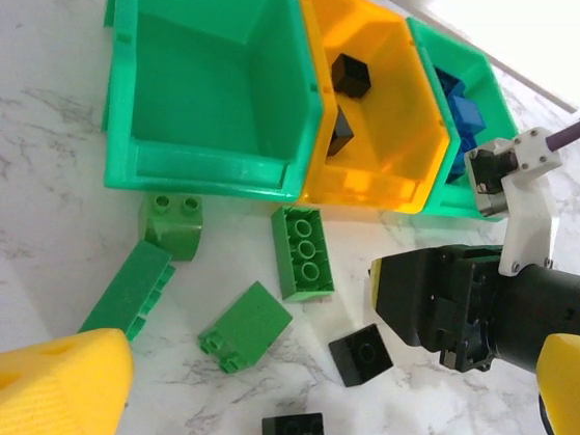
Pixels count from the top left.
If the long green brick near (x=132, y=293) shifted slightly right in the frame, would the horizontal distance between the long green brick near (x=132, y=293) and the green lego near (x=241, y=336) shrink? yes
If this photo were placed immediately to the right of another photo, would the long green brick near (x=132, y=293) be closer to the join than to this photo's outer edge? yes
